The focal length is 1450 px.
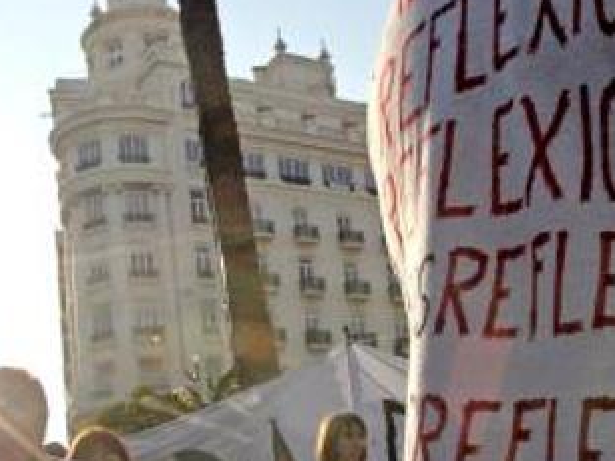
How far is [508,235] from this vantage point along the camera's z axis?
120 cm

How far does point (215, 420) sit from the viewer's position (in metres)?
10.4

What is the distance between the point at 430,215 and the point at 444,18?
20 cm

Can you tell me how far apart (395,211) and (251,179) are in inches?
3008

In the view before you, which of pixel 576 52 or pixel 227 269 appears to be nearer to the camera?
pixel 576 52

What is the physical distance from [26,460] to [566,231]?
16.4 feet

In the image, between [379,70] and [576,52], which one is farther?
[379,70]

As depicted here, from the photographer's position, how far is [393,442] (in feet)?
32.1

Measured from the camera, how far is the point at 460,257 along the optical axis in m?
1.24

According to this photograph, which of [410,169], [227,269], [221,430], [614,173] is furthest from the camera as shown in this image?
[227,269]

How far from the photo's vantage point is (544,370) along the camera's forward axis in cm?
112

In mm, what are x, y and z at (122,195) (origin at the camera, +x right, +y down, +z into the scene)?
(-9525, -1787, 75345)

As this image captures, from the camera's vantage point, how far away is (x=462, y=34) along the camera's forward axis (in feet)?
4.35

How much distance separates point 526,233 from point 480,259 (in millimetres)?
55

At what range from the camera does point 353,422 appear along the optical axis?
7814mm

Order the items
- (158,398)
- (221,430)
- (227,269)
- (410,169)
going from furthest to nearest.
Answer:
(158,398) → (227,269) → (221,430) → (410,169)

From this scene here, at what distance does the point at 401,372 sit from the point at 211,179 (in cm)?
329

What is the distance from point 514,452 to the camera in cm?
112

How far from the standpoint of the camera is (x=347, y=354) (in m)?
10.4

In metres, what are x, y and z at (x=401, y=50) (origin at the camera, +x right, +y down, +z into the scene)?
(0.09, -0.18, 1.46)

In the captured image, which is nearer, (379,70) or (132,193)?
(379,70)

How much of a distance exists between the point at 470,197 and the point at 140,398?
38.4 m

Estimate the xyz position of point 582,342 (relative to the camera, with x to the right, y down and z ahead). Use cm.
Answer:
(21, 9, 110)
